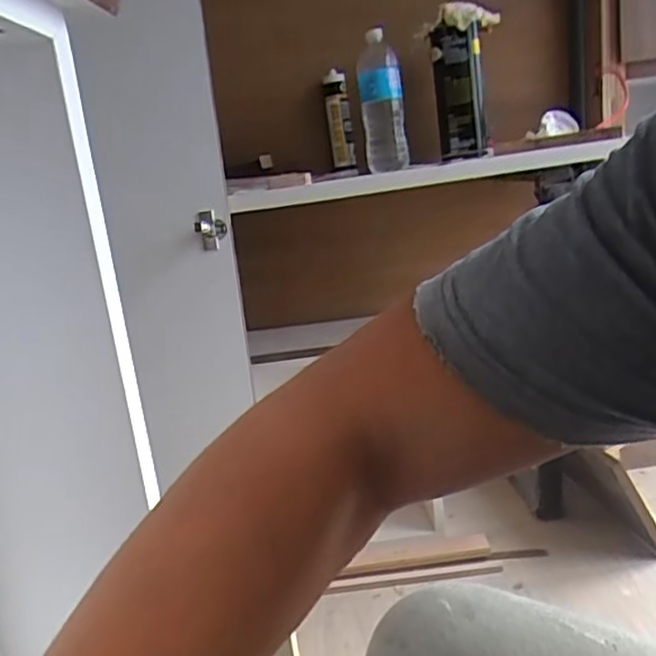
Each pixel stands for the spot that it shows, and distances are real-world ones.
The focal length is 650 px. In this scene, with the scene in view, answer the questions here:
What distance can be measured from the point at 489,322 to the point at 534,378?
1.13 inches

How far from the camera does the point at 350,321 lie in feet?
4.554

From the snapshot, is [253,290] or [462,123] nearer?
[462,123]

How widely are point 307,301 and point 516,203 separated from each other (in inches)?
20.61

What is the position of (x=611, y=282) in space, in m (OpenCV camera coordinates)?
(0.107, -0.017, 0.243)

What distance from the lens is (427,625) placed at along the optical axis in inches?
16.97

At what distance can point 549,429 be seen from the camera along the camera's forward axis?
26.4 cm

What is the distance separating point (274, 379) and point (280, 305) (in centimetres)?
27.5

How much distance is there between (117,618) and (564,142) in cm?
107.0

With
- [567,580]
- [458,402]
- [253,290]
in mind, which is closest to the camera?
[458,402]

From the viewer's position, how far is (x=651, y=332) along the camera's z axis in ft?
0.796

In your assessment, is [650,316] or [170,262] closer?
[650,316]

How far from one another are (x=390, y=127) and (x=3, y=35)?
94.6cm

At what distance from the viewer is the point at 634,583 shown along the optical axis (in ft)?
3.741

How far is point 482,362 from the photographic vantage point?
0.852 feet

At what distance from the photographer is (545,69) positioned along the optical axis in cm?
138.7

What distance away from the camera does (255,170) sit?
1283 millimetres

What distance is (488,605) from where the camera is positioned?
435 mm

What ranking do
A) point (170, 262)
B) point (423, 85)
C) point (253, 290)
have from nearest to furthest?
point (170, 262) < point (423, 85) < point (253, 290)

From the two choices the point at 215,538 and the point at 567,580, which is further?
the point at 567,580

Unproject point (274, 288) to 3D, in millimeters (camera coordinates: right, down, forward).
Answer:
(-120, -89, 1448)

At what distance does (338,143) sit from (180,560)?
1.246 meters

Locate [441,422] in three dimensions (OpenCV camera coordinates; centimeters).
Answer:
(4.7, 3.9, 26.5)
